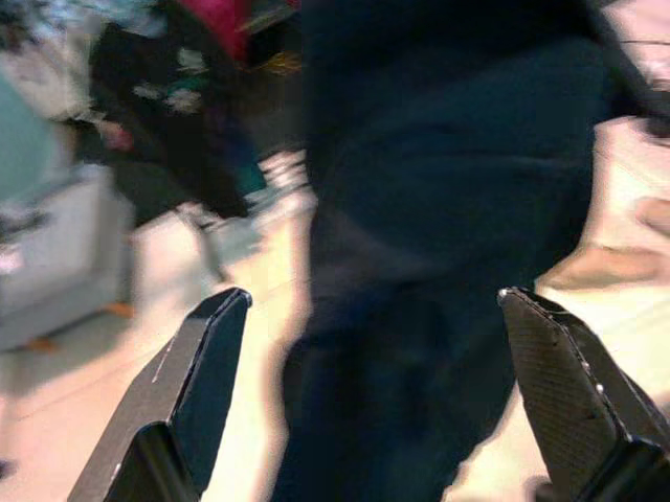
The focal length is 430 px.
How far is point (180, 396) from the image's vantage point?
0.231 ft

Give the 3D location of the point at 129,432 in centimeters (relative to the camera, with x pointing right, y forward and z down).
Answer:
(-3.3, 6.6, 2.9)

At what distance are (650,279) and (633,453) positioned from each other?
1.081 metres

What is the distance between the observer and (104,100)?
2.921 feet

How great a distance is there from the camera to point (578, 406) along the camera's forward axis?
0.075 m

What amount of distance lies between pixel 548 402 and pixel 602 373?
1.8cm

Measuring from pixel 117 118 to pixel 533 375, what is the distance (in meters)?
1.014

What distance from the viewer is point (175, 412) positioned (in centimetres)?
6.8

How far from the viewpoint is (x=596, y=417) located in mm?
70

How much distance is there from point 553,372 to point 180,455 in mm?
72

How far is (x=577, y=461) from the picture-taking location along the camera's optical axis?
0.075 m

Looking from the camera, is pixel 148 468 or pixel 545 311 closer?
pixel 148 468

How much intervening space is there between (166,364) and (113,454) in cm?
1.8

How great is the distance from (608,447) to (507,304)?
0.151 ft

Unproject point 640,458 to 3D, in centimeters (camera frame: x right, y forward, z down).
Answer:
(4.6, 6.4, 3.2)

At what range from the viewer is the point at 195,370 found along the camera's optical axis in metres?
0.076

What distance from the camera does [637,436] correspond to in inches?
2.52

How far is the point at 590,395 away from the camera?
7.2 centimetres

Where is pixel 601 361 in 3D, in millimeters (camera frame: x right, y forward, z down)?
(48, 76, 20)
